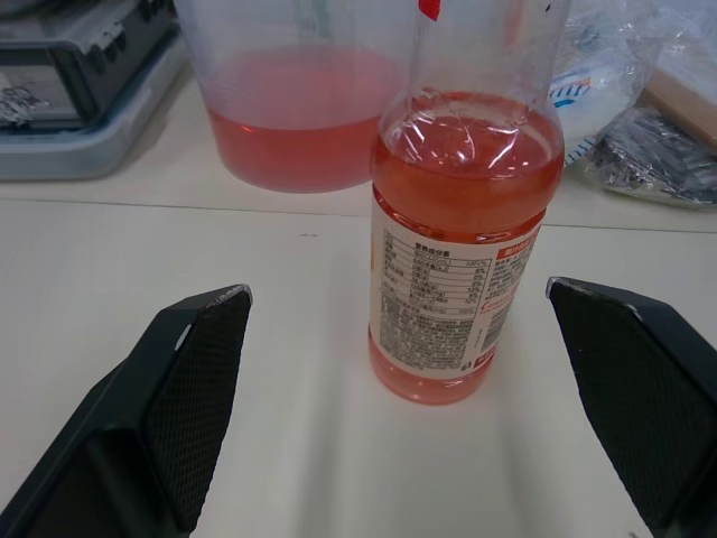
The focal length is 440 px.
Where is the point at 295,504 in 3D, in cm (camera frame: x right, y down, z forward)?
(-2.6, 9.7, 17.6)

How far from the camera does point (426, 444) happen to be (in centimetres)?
19.4

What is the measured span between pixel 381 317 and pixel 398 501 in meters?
0.07

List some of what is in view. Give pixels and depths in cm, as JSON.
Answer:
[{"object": "juice bottle", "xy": [462, 252], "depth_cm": 14.4}]

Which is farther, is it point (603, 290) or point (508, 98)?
point (508, 98)

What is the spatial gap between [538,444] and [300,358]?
118 millimetres

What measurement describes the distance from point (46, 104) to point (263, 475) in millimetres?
311

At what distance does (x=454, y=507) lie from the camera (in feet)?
0.58

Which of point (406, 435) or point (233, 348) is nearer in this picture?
point (233, 348)

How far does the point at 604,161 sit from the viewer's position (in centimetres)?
30.7

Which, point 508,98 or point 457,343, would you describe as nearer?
point 508,98

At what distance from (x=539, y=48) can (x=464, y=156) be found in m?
0.03

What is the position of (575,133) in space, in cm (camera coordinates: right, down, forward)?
(13.6, -8.1, 27.6)

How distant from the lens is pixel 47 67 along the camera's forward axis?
0.30 meters

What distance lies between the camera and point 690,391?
61 millimetres

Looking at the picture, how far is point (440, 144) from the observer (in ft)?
0.43

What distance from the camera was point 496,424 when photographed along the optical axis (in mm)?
200

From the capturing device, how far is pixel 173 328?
7.1 cm
